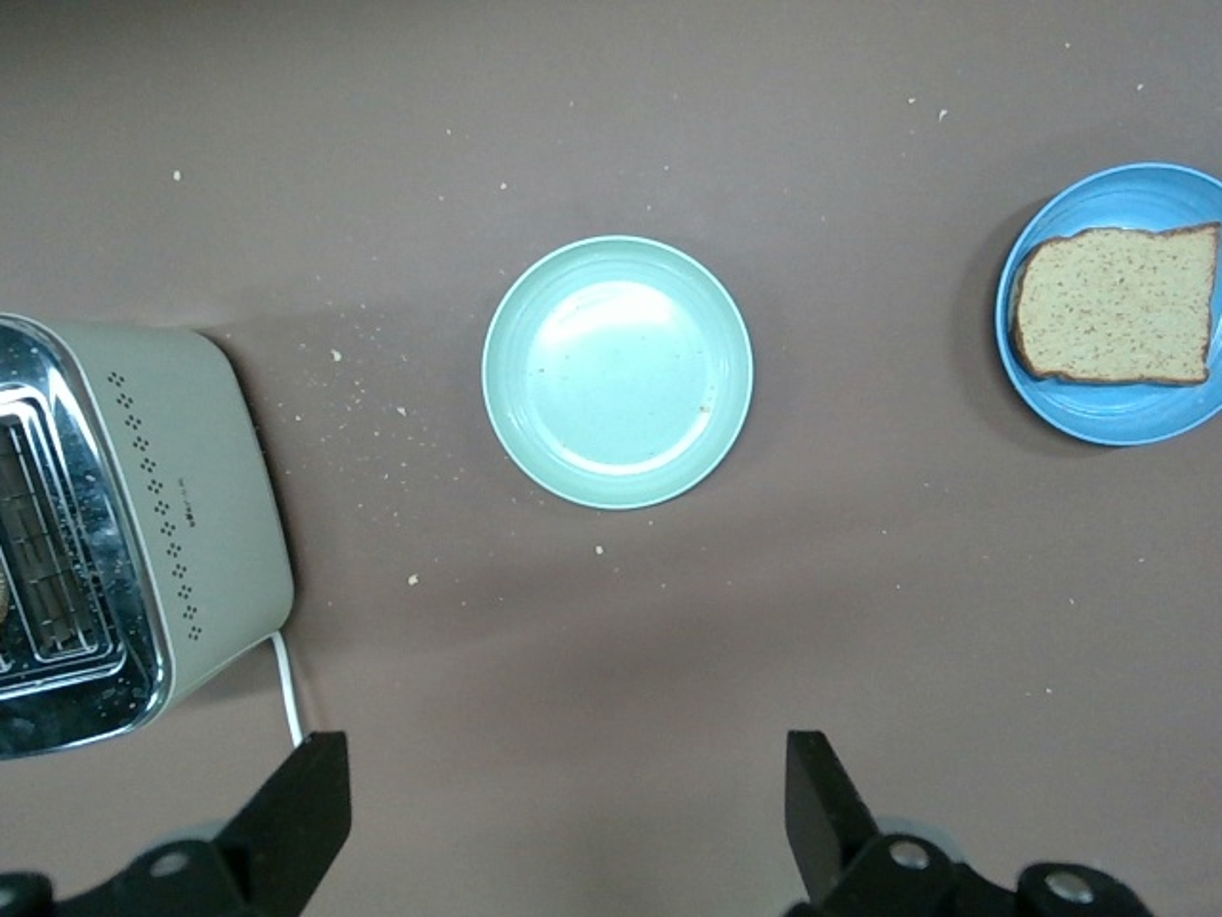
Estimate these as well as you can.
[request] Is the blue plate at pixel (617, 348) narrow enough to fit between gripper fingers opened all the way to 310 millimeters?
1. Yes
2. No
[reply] 1
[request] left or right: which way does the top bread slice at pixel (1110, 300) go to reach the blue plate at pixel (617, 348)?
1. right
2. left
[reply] 2
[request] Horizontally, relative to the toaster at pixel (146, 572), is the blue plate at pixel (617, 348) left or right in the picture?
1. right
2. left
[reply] 1
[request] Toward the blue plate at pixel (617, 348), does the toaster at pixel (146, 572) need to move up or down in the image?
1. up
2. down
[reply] 1
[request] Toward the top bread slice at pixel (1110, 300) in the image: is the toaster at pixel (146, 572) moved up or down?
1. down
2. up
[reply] 2
